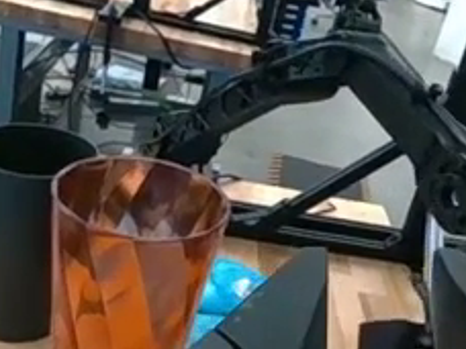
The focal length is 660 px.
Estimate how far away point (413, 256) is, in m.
0.97
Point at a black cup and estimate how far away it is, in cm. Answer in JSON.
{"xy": [23, 152], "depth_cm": 43.9}
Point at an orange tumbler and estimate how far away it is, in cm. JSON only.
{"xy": [142, 211], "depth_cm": 37.9}
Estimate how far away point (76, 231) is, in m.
0.31
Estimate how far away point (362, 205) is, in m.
1.08
